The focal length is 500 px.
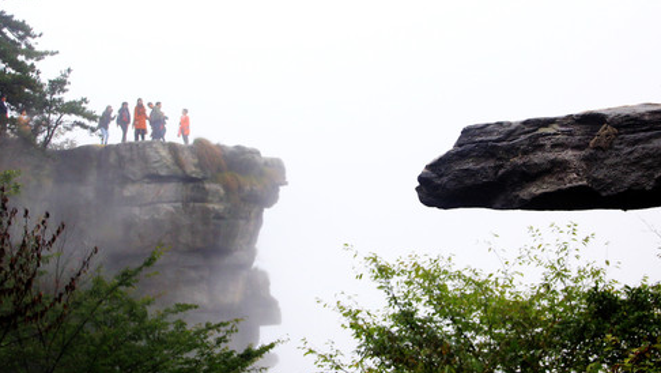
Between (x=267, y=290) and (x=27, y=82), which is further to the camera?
(x=267, y=290)

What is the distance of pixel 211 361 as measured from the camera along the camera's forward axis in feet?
35.1

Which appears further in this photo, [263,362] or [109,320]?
[263,362]

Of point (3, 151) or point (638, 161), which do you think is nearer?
point (638, 161)

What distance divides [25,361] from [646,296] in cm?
1166

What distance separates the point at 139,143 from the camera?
2554 centimetres

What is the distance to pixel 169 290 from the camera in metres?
26.1

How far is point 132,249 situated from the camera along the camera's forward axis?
25096mm

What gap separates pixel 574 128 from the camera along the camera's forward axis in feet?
18.6

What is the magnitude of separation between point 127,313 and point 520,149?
10412 millimetres

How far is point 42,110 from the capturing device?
22.0m

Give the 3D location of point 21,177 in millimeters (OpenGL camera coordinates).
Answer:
(-13833, 397, -21528)

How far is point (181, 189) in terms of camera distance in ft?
84.8

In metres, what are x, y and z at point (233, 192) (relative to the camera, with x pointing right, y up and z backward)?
(-5.54, -0.34, -28.00)

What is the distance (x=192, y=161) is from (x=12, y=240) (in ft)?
32.8

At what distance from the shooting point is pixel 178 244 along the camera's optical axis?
85.0 ft

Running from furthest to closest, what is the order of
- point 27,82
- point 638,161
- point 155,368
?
point 27,82
point 155,368
point 638,161

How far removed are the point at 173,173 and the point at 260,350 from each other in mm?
16564

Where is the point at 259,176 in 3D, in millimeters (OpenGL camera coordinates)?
(-4401, 627, -30302)

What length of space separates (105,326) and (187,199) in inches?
595

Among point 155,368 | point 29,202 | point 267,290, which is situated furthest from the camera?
point 267,290

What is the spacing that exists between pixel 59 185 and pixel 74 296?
1566cm

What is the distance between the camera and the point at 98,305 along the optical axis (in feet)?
34.7
